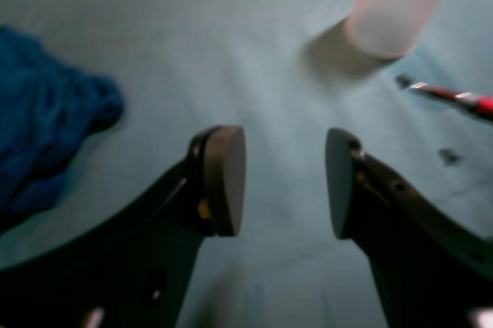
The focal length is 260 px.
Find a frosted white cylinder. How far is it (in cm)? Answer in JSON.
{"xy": [386, 21], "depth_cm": 25.7}
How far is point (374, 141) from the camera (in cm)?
23.3
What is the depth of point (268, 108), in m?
0.231
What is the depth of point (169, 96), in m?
0.220
